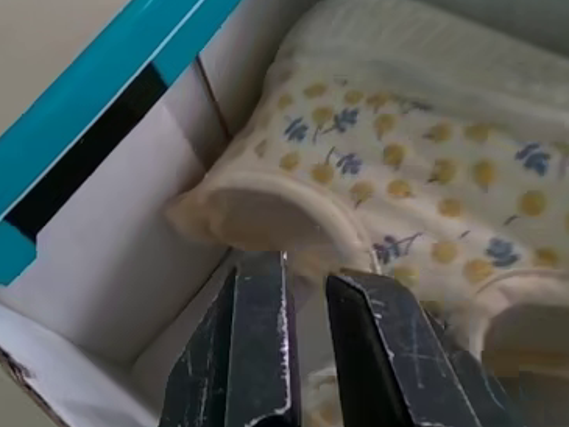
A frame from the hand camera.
Work out how far point (454, 194) is from the camera's viewpoint. Answer in cm.
14.2 centimeters
Please determine how far apart the shoe seen at (519, 222) and point (454, 194) are. Answer in cm.
1.6 centimeters
Estimate how far from the lens point (97, 320) is. Answer in cm.
16.2 centimeters
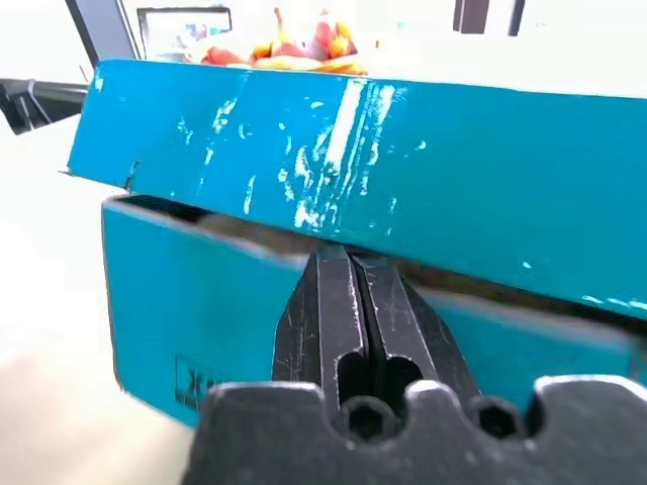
Work out how far point (318, 223) is from the camera's viewpoint. Answer in cm.
10.1 centimeters
Please determine how far apart point (318, 223) and point (223, 324) are. Answer in cm.
4.4 centimeters
Estimate how far from the lens point (469, 203) is. Answer in cm.
8.8 centimeters
